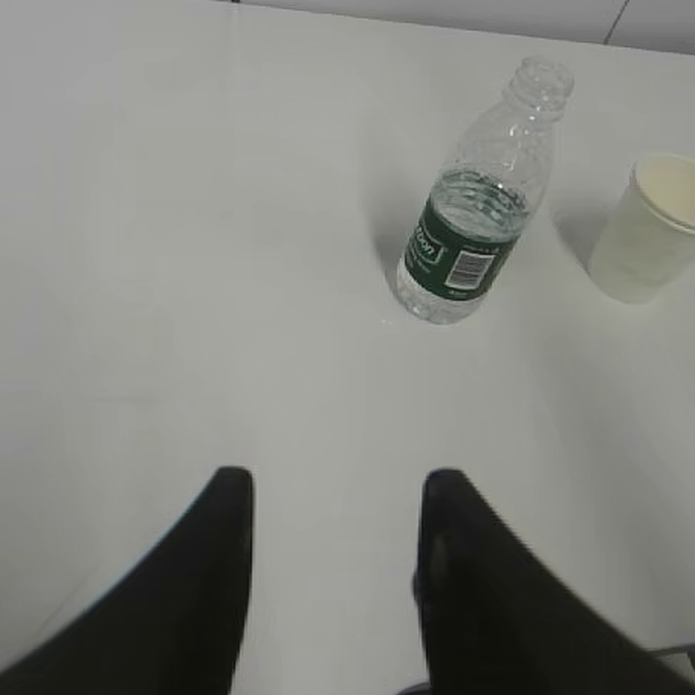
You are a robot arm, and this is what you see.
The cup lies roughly 401 mm from the fingertips.
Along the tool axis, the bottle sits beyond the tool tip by 291 mm.
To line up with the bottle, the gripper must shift right.
